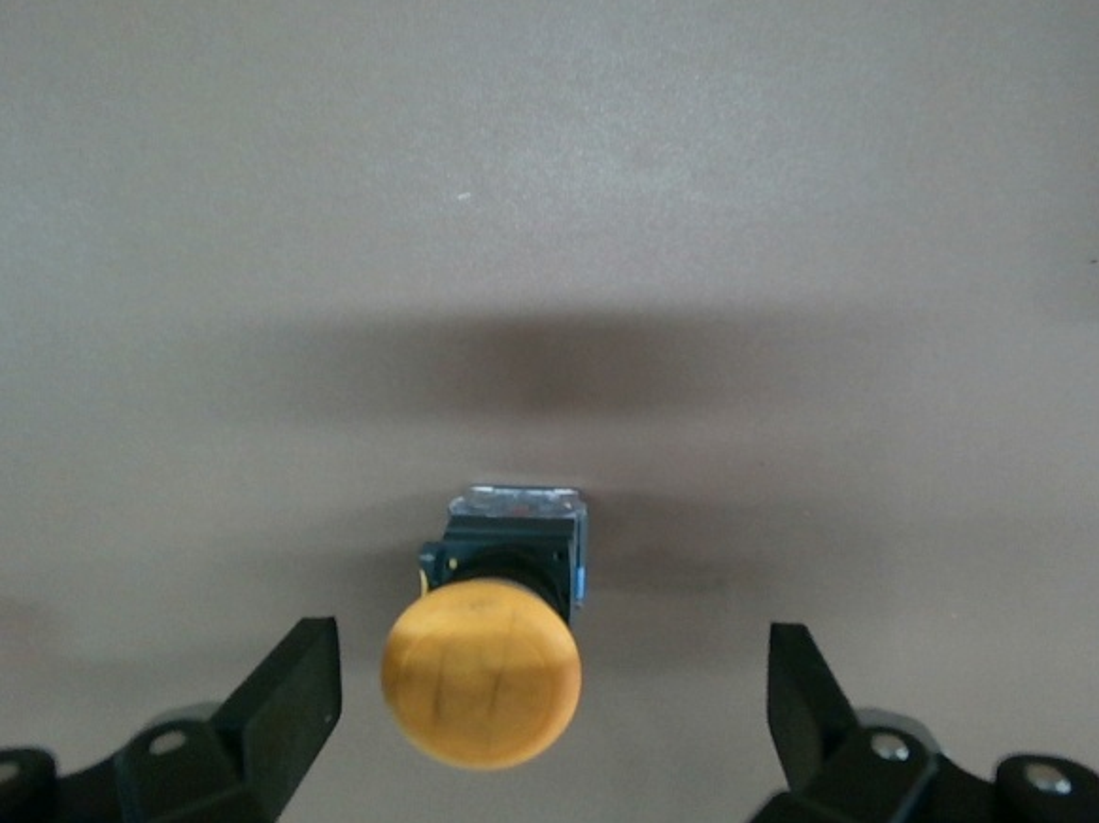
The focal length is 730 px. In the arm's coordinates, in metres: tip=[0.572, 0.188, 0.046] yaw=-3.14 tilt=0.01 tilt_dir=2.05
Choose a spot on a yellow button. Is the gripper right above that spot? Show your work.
Yellow button: pixel (480, 661)
Spot straight below the gripper: (560, 642)
Gap right in the image ≈ -0.014 m
Gap up in the image ≈ 0.008 m (measured in the arm's xy plane; from this camera angle, the point appears below the landing spot)
Image right, in the arm's axes = (cos(yaw), sin(yaw)) = (cos(-3.14), sin(-3.14)) = (-1.000, -0.002)
Image up, in the arm's axes = (-sin(yaw), cos(yaw)) = (0.002, -1.000)
Move = gap right * image right + gap up * image up = -0.014 * (-1.000, -0.002) + 0.008 * (0.002, -1.000) = (0.014, -0.008) m
Goal = tip + move = (0.572, 0.188) + (0.014, -0.008) = (0.586, 0.180) m
Distance to move = sqrt(0.014^2 + (-0.008)^2) = 0.016 m
Lined up (within 0.02 m)? 0.016 < 0.02, so yes
